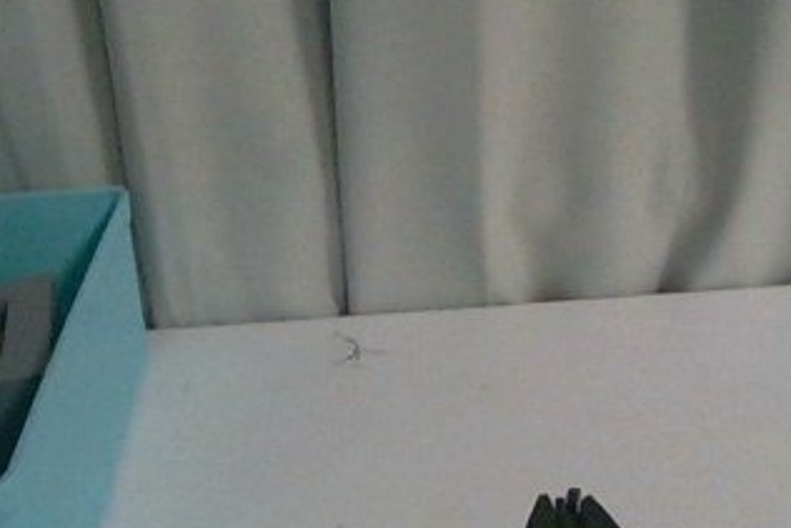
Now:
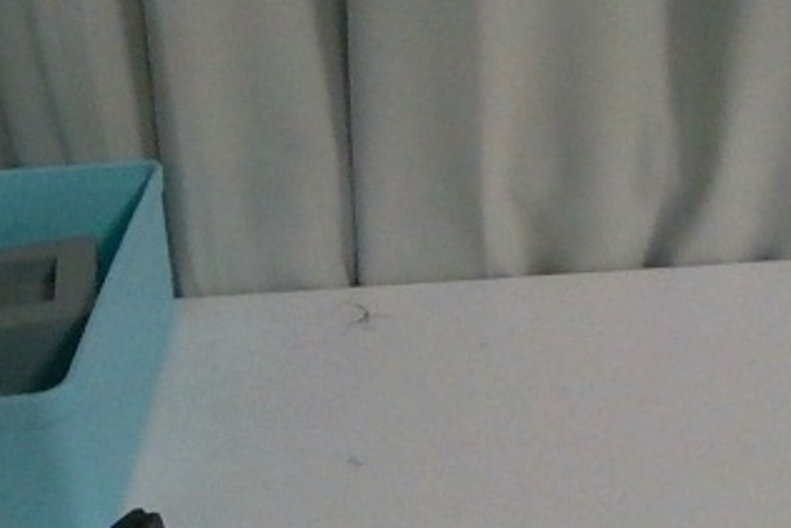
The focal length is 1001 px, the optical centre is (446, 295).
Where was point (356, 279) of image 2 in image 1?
[346, 307]
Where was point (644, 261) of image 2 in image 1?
[659, 286]
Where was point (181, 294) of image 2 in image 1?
[153, 324]
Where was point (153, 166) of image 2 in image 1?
[119, 192]
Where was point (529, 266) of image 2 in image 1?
[534, 293]
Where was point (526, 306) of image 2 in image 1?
[531, 339]
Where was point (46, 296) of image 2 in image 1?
out of view
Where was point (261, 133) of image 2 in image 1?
[237, 154]
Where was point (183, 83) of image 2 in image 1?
[149, 102]
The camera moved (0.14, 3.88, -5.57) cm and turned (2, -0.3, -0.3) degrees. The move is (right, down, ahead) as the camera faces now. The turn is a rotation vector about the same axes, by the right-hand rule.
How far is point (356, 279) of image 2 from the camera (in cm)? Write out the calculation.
Same point in image 1: (346, 307)
Lens distortion: small
Without the rotation = (346, 307) rotated by (-2, 0.3, 0.3) degrees = (351, 341)
Disparity in y = 341 - 279 = 62 px
Pixels from centre = 341 - 295 = 46 px
Depth = (focal length * move down - pixels from centre * move ahead) / disparity = (1001 * 3.88 - 46 * (-5.57)) / 62 = (3883.88 - (-256.22)) / 62 = 4140.1 / 62 = 66.8 cm
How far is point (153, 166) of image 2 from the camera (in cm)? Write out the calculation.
Same point in image 1: (119, 192)
Lens distortion: small
Without the rotation = (119, 192) rotated by (-2, 0.3, 0.3) degrees = (126, 226)
Disparity in y = 226 - 166 = 60 px
Pixels from centre = 226 - 295 = -69 px
Depth = (focal length * move down - pixels from centre * move ahead) / disparity = (1001 * 3.88 - (-69) * (-5.57)) / 60 = (3883.88 - 384.33) / 60 = 3499.55 / 60 = 58.3 cm
